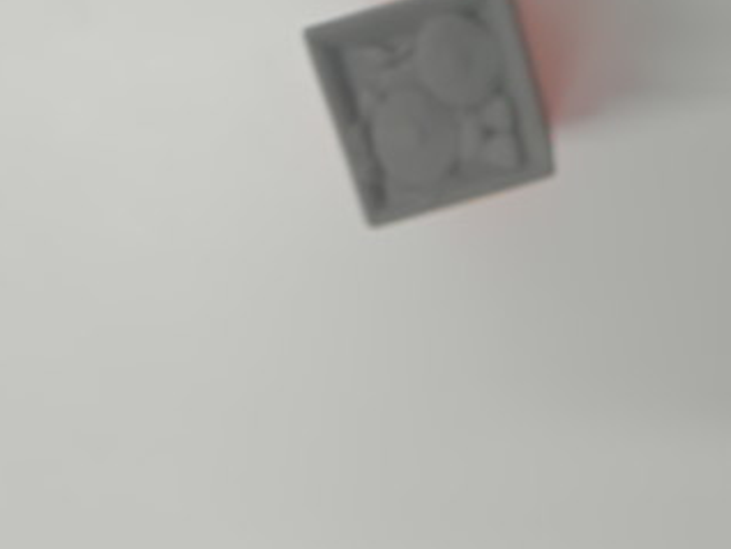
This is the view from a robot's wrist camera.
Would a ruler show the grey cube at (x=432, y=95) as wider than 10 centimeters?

nope

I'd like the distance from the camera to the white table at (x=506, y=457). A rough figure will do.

From the viewpoint of this photo, the white table at (x=506, y=457) is 45 centimeters away.

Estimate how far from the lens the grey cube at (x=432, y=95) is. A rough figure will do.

The depth of the grey cube at (x=432, y=95) is 31 centimeters.

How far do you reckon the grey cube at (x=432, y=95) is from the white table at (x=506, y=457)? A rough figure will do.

The distance separating the grey cube at (x=432, y=95) and the white table at (x=506, y=457) is roughly 18 centimeters.

